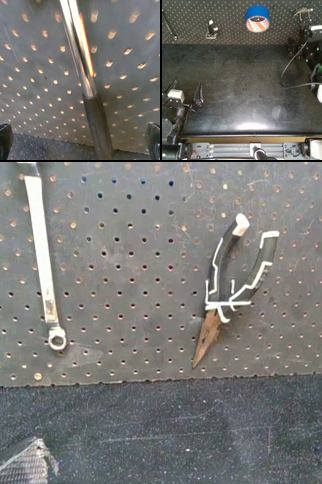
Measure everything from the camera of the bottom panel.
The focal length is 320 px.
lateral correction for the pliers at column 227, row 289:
right
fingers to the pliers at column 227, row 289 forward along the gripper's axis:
25.8 cm
